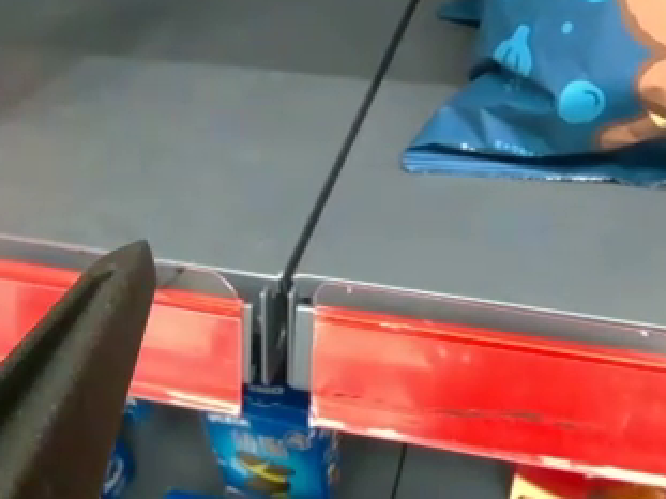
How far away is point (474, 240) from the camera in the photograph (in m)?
0.227

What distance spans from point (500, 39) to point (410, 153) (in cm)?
5.1

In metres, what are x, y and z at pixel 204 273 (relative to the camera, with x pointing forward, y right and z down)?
(0.227, -0.041, 0.008)

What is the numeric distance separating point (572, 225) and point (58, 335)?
7.01 inches

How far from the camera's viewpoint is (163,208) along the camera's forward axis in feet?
0.831

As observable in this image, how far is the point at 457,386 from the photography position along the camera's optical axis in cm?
20.8

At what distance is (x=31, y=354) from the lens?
9.1 centimetres

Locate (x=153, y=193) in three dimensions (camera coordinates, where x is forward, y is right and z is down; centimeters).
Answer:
(26.1, -6.5, -2.0)

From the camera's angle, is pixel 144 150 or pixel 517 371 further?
pixel 144 150

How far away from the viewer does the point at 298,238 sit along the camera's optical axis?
23.5 cm

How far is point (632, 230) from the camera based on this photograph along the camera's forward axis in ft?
0.741

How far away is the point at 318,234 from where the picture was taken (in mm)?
236

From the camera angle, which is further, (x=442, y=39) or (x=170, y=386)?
(x=442, y=39)

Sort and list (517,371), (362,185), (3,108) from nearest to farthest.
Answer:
(517,371) → (362,185) → (3,108)

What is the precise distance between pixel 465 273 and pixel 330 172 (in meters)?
0.074

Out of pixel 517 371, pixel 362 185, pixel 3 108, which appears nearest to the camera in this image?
pixel 517 371

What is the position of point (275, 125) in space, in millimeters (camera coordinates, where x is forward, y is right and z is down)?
(293, -23, -51)

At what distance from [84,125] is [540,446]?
0.729ft

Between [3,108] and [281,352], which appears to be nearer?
[281,352]

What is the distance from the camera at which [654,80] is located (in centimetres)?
21.1

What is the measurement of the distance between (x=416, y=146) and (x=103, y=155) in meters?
0.123

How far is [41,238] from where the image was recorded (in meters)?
0.245

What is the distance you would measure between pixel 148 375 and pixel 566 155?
0.541ft
